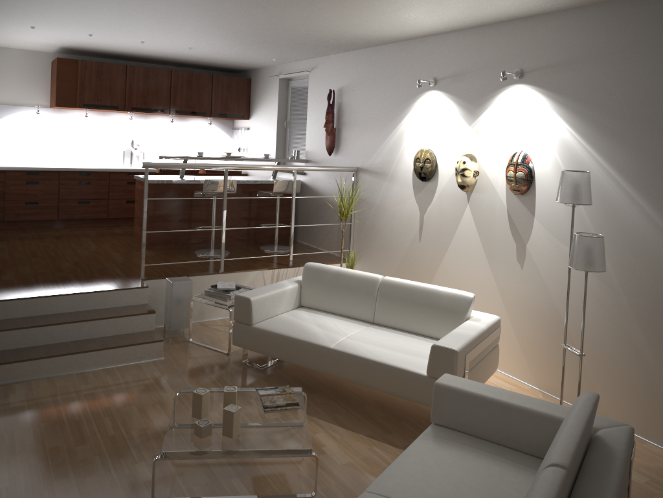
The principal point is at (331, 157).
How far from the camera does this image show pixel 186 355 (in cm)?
455

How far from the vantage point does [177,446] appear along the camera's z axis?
9.05 ft

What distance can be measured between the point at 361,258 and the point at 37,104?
4.99 m

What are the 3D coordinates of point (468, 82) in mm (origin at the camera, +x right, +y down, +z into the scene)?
(1183, -651, 4899)

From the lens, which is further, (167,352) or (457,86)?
(457,86)

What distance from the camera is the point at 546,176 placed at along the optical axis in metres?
4.21

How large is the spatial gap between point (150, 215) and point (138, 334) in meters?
2.03

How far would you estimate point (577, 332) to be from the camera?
13.0ft

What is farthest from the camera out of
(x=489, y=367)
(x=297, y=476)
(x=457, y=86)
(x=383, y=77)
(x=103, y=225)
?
(x=103, y=225)

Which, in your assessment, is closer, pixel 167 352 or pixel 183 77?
pixel 167 352

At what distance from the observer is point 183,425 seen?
9.70 ft

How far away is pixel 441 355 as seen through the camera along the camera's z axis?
11.1ft

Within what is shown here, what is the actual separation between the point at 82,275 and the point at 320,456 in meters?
2.99

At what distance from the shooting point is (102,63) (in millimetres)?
7589

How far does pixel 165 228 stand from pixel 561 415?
4879mm

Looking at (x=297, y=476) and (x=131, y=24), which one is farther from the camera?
(x=131, y=24)

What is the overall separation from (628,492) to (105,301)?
3.87m

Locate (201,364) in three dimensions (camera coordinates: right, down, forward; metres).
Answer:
(-1.00, 1.59, 4.37)

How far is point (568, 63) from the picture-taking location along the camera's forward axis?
4080 mm

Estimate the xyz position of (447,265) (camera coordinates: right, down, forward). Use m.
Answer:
(1.03, 0.96, 5.06)

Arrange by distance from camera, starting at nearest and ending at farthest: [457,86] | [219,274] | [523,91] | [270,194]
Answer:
[523,91] → [457,86] → [219,274] → [270,194]

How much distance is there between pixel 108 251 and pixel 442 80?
3.99 metres

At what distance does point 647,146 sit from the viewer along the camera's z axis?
11.8 feet
